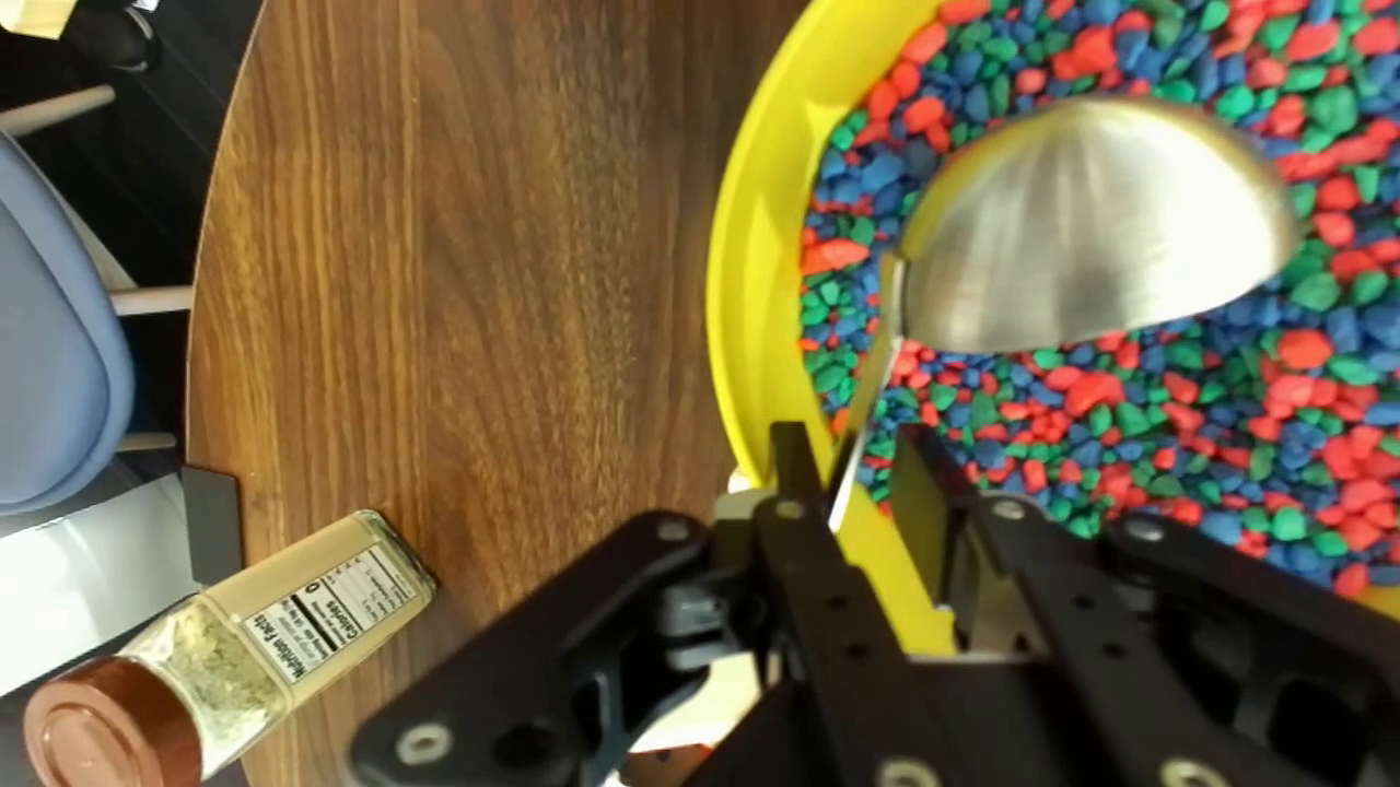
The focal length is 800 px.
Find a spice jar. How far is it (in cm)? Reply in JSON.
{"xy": [153, 714], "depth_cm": 19.7}
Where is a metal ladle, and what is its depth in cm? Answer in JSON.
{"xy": [1100, 222], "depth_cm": 12.6}
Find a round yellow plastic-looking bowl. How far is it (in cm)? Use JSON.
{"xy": [848, 36], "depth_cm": 15.7}
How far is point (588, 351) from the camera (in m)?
0.25
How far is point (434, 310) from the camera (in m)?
0.27
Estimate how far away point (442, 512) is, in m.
0.28
